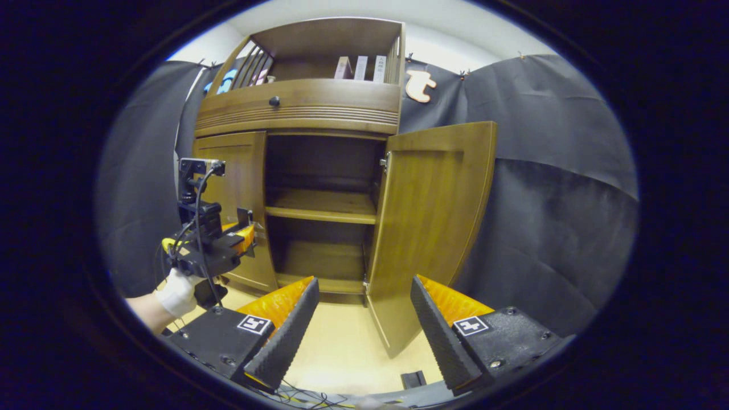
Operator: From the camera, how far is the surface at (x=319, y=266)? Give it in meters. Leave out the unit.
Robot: 0.641
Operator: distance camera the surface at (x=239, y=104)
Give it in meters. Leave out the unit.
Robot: 0.296
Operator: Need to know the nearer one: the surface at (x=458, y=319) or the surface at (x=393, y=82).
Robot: surface at (x=458, y=319)
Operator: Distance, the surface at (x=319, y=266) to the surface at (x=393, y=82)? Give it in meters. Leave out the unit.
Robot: 0.746
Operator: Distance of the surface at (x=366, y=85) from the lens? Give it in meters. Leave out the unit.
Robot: 0.324
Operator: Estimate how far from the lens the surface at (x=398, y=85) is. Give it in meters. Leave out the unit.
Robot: 0.330
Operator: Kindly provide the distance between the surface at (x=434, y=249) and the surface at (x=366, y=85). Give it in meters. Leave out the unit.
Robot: 0.401
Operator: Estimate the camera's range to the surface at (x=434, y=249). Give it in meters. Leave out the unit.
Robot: 0.211
